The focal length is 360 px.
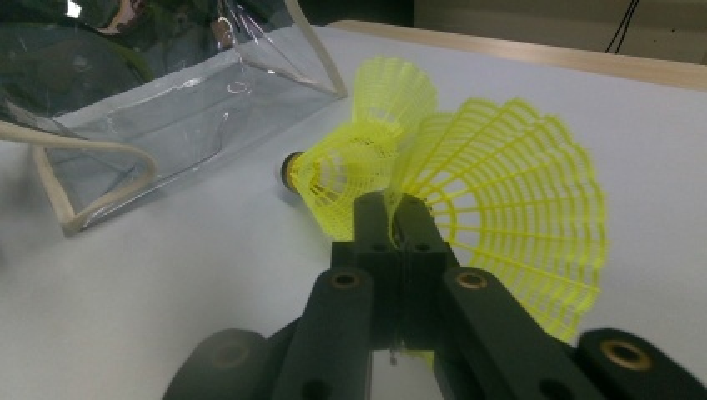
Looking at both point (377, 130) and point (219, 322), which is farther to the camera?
point (377, 130)

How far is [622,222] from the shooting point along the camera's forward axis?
181 millimetres

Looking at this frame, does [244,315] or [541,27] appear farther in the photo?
[541,27]

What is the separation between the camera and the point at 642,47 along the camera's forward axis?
113.8 cm

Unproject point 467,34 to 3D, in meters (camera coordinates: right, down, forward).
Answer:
(0.485, -0.701, 1.528)

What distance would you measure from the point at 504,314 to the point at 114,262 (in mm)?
230

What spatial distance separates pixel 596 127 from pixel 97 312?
1.064 feet

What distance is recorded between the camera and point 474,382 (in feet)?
0.20

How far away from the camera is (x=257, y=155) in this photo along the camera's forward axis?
0.28m

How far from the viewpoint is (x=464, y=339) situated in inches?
2.42

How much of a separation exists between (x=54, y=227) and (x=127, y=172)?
60 millimetres

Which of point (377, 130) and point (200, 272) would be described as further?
point (377, 130)

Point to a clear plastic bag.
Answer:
(192,107)

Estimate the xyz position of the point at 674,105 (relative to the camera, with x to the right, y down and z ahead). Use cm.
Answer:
(22.3, -6.5, 25.0)

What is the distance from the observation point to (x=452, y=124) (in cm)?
12.1

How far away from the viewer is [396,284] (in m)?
0.08

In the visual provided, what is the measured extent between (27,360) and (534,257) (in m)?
0.23

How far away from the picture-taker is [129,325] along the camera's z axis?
18.0 cm
